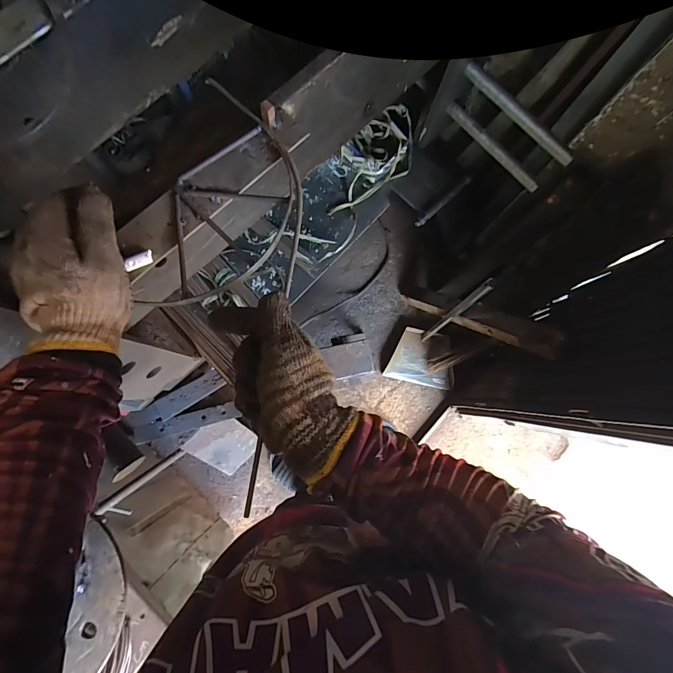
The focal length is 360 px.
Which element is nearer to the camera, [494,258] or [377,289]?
[494,258]

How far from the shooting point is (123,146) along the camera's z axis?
130.1cm

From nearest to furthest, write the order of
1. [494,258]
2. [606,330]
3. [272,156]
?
[272,156] < [606,330] < [494,258]

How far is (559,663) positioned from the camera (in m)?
0.162

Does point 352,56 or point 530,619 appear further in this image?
point 352,56

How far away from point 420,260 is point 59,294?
119.9 centimetres

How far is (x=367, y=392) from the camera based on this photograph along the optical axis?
1.266 metres

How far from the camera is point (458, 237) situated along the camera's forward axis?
51.01 inches

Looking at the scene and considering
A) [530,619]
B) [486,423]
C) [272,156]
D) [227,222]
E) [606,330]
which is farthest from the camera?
[486,423]

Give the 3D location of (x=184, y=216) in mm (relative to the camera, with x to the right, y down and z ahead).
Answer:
(-150, -118, 358)

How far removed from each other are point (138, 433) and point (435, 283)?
109.3 cm

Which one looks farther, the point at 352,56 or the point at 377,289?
the point at 377,289

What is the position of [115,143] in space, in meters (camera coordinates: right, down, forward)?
(-0.780, -0.679, 1.274)

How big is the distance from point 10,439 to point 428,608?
0.952 ft

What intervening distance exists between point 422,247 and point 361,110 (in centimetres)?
83.5

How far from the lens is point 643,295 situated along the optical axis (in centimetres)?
71.5

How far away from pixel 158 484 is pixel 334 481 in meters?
1.038

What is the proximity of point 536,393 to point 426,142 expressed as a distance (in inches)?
27.30

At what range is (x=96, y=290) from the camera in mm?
301

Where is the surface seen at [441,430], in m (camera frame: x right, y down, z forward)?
(0.364, 0.326, 1.253)

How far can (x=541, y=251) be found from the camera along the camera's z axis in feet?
3.014

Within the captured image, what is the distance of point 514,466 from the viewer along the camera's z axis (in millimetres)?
1295

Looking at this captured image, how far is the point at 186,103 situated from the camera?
4.488 feet
